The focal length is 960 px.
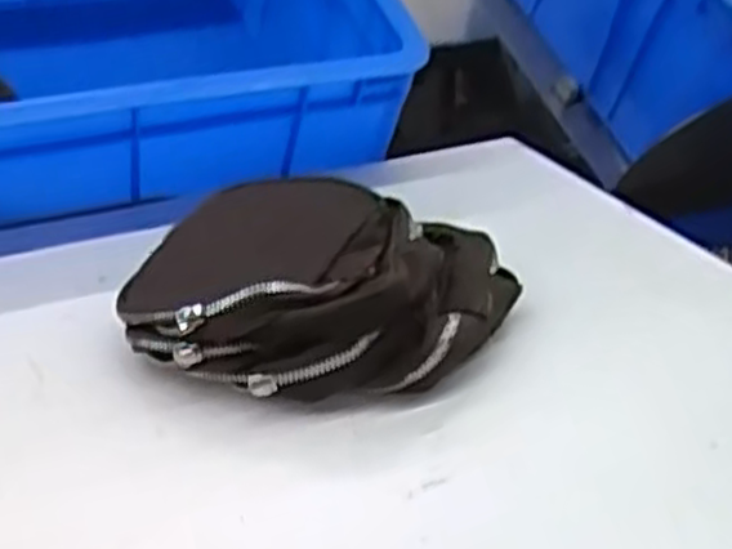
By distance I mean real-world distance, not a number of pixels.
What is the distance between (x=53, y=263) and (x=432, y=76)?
0.576 metres

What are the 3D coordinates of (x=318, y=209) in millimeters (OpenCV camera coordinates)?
(-25, -34, 504)

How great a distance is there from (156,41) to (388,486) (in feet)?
2.065

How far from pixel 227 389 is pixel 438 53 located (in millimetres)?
653

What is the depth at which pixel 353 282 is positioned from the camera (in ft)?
1.480

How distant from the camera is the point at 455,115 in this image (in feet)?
3.481

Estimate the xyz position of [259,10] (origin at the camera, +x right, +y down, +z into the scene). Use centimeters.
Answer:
(-10.1, -25.0, 91.0)

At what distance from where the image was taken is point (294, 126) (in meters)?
0.643

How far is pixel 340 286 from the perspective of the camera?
0.450 m

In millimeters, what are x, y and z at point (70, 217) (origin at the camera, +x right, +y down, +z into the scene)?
(-187, -36, 598)

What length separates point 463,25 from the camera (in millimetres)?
1082

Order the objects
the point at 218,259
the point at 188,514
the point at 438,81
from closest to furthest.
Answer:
1. the point at 188,514
2. the point at 218,259
3. the point at 438,81

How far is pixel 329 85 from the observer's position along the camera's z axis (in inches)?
24.67

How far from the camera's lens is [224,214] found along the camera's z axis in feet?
1.716

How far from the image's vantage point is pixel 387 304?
428 millimetres

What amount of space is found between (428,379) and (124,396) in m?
0.141

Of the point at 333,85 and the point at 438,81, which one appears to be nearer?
the point at 333,85

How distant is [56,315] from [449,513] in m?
0.241

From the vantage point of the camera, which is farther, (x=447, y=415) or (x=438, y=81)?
(x=438, y=81)

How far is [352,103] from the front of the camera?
0.651m

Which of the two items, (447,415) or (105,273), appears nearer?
(447,415)

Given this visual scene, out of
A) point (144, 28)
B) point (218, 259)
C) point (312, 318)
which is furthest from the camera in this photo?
point (144, 28)

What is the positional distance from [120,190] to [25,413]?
0.214m
